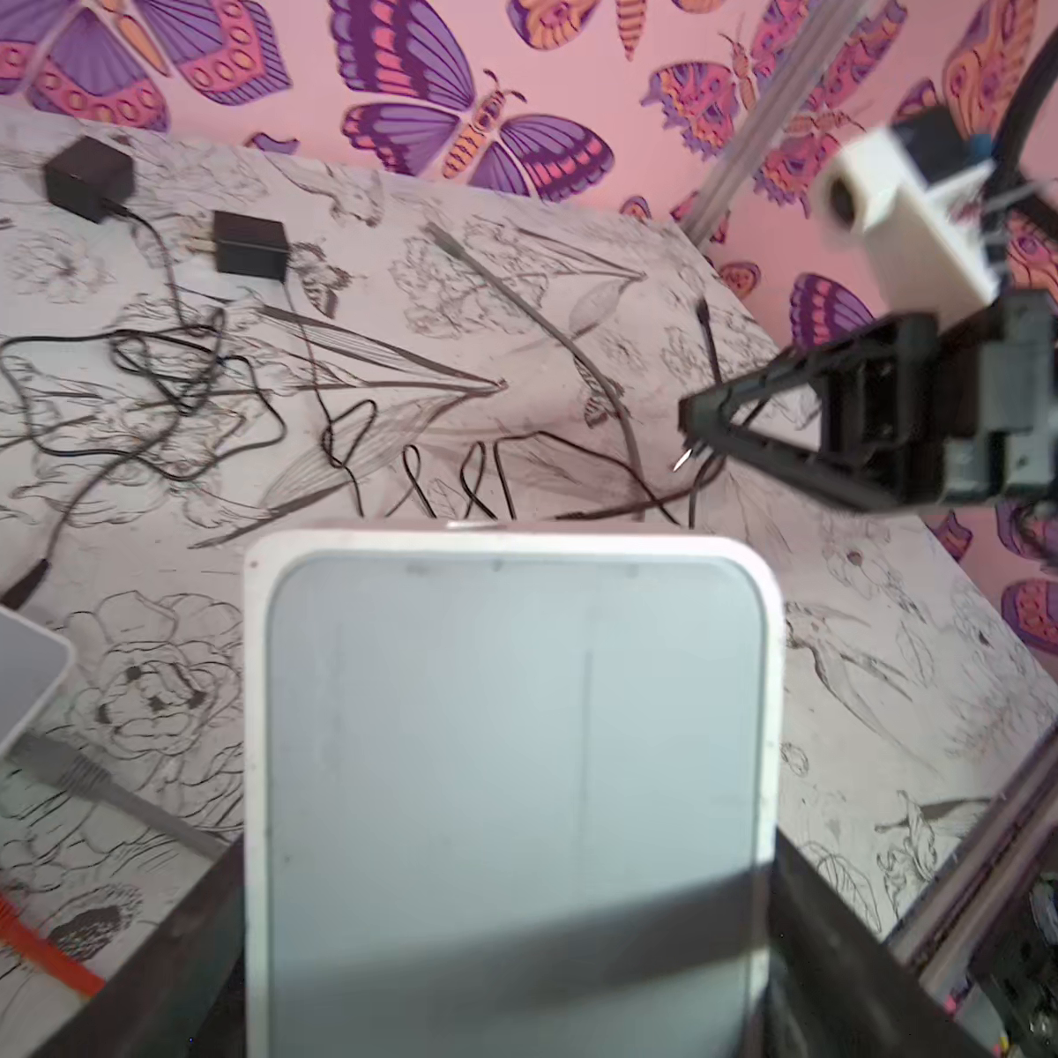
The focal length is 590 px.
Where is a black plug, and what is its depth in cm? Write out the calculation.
Location: (90, 174)
Opposite edges: (71, 212), (105, 144)
Size in the image = sqrt((105 - 71)^2 + (212 - 144)^2) = 76 px
True size: about 5.2 cm
Distance from the camera = focal length * true size / size in the image = 590 * 5.2 / 76 = 40.4 cm
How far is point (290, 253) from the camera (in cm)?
47.0
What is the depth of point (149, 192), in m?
0.44
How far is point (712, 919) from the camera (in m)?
0.08
